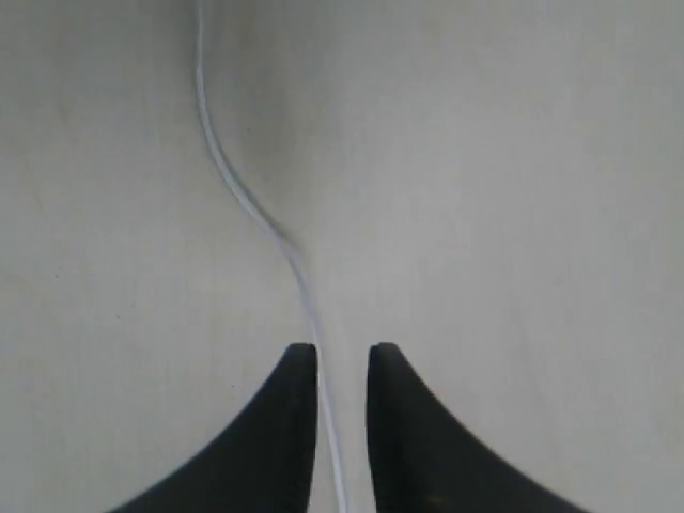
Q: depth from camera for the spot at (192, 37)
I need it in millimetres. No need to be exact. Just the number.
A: 172
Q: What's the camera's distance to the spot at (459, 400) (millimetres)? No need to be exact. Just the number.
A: 173
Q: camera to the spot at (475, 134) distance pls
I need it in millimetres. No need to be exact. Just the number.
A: 188
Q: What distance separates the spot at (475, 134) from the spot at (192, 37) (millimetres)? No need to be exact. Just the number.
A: 101
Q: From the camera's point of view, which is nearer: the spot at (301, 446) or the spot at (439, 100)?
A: spot at (301, 446)
